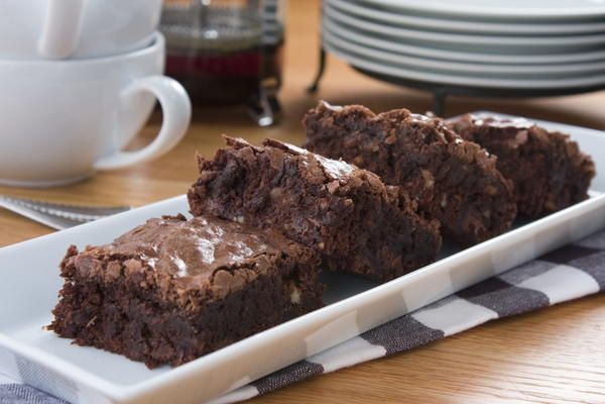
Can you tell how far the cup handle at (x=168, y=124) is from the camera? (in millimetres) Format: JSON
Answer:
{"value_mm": 643}
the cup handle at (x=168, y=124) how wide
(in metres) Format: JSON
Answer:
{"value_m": 0.030}
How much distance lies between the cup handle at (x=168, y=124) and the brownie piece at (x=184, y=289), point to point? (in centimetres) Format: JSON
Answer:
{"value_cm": 18.0}
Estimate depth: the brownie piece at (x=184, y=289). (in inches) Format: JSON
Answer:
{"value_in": 18.6}
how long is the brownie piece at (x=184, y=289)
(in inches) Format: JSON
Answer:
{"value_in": 3.2}
